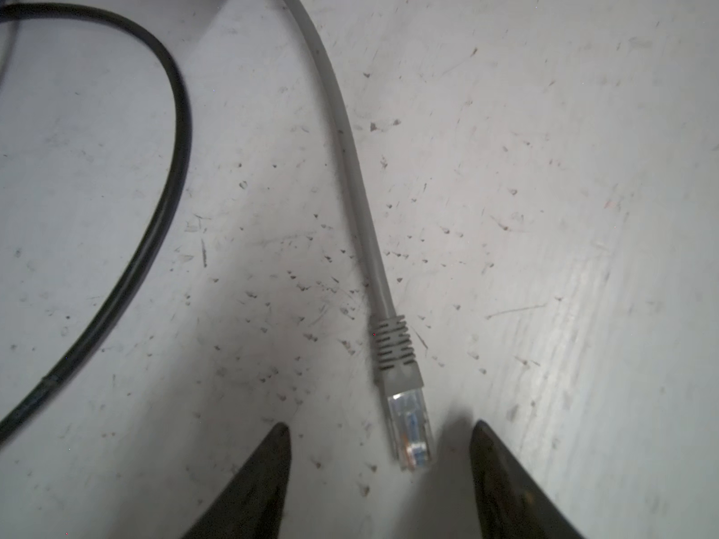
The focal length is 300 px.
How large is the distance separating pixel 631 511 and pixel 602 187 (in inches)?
3.78

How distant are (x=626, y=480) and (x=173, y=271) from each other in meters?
0.173

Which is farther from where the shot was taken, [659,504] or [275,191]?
[275,191]

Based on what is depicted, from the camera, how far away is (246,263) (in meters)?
0.126

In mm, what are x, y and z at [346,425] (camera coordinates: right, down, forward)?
(-4, 50, 105)

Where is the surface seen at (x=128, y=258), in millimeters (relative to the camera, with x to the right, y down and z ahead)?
(-100, -5, 138)

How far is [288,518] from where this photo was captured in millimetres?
103

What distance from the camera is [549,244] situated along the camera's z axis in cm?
10.4

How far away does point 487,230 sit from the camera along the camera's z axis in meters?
0.109

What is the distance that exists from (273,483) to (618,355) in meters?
0.110

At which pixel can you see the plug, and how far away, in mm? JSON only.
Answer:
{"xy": [407, 429], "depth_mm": 101}

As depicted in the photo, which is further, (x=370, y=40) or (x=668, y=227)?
(x=370, y=40)

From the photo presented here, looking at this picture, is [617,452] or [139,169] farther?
[139,169]

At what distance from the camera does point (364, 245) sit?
117 mm

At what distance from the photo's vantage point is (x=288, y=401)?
11.1 cm

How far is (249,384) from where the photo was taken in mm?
115

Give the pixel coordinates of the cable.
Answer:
(353, 178)

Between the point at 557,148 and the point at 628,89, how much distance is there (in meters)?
0.036

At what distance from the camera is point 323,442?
10.6 cm

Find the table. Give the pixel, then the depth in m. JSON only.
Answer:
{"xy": [601, 234], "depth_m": 0.101}
